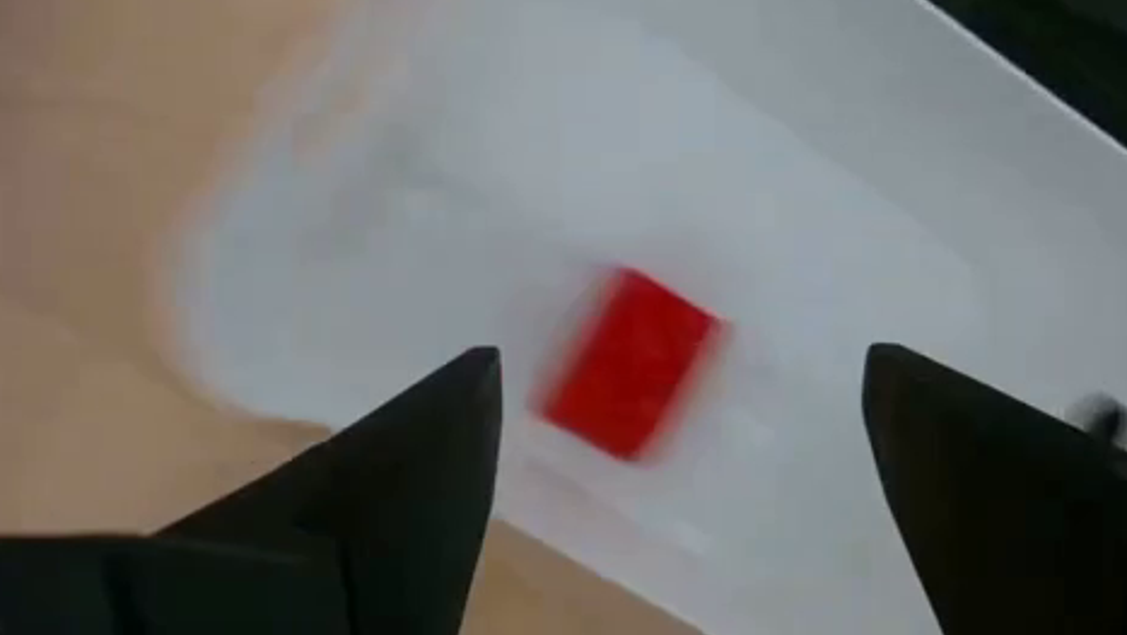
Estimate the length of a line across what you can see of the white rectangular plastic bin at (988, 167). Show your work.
Real size ≈ 19.9 cm
Edge pixels: (568, 557), (925, 3)
Apparent size = √((925 - 568)² + (557 - 3)²) = 659 px
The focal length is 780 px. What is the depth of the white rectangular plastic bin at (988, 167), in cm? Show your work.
Distance = focal length · real size / apparent size = 780 · 19.9 / 659 = 23.6 cm
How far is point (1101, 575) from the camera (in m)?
0.061
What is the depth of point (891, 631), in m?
0.231
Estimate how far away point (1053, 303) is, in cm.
24.5
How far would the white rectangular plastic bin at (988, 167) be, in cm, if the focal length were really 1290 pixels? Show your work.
Distance = focal length · real size / apparent size = 1290 · 19.9 / 659 = 39.0 cm
